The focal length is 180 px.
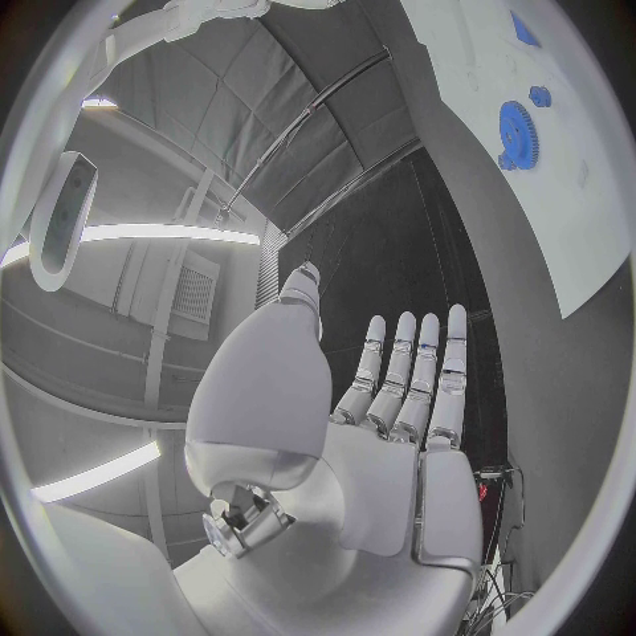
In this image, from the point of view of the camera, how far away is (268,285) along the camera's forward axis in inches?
56.80

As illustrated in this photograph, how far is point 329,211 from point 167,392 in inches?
72.30

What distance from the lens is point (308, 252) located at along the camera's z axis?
1.141 m

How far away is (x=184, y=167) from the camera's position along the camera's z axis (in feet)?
5.031

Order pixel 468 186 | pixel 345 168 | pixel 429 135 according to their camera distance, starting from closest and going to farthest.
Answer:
pixel 468 186 → pixel 429 135 → pixel 345 168

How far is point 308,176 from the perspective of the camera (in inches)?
41.99

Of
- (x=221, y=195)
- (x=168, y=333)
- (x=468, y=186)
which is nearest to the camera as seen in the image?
(x=468, y=186)

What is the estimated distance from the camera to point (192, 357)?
4.892 feet

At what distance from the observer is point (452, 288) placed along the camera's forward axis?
0.652 m

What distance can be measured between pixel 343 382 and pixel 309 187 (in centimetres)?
103.1

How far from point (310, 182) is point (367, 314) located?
0.825m

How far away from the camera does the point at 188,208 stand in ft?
5.197

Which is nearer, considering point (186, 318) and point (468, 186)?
point (468, 186)

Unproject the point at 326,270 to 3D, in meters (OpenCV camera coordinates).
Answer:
(0.031, -0.219, 1.020)

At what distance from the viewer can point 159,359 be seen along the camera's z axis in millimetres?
1174

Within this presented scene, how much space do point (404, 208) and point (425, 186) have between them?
14.7 centimetres

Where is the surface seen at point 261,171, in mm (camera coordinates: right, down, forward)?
(-394, -780, 1012)

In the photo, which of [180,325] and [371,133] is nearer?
[371,133]

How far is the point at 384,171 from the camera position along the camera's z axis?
0.867 m

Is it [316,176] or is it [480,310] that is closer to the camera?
[480,310]

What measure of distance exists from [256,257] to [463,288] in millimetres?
2125

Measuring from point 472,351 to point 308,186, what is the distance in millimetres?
1227

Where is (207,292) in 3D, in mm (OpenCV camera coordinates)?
(-1208, -227, 1694)
